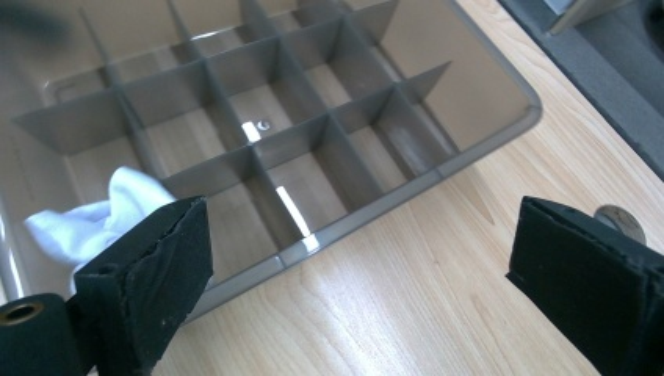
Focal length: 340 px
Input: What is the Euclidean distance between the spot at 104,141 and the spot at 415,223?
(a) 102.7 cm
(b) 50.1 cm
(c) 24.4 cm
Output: c
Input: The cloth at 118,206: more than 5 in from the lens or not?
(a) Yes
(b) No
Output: a
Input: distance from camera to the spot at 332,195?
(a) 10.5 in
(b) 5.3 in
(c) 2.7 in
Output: a
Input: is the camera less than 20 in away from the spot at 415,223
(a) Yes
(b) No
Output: a
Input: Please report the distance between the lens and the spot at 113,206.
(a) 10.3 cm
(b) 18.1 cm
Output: b
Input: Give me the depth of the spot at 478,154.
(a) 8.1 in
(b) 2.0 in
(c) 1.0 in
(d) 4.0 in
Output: a
